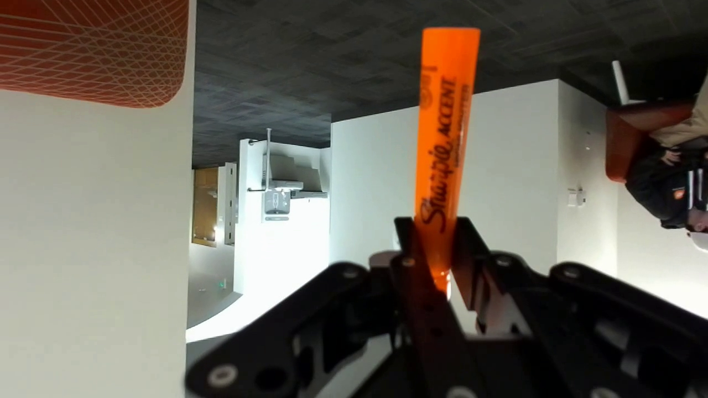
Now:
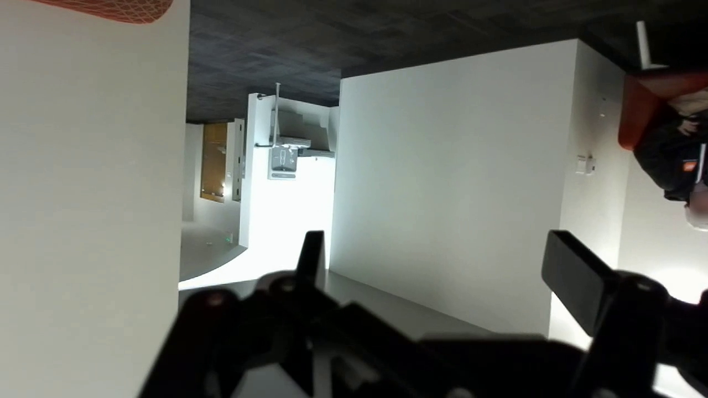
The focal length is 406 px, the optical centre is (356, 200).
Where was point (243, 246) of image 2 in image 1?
[238, 293]
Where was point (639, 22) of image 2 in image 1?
[614, 61]
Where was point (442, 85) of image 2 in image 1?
hidden
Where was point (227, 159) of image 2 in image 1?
[219, 203]
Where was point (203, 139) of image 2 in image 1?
[194, 184]
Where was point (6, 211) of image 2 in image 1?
[14, 301]
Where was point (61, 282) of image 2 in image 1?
[67, 369]
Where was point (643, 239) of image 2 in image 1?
[639, 267]
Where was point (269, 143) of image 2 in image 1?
[261, 188]
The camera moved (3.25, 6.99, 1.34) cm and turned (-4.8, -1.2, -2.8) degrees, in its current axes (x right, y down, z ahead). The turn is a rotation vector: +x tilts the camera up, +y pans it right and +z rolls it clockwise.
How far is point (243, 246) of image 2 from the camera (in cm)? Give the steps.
Match in image 1: (238, 293)
Lens distortion: small
Without the rotation = (238, 293) rotated by (4.8, 1.2, 2.8) degrees = (245, 252)
Disparity in y = 252 - 246 = 6 px, too small to triangulate
Depth by eye: about 562.4 cm
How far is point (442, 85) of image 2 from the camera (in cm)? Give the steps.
Match in image 1: hidden, so can't triangulate
Depth by eye: about 357.2 cm
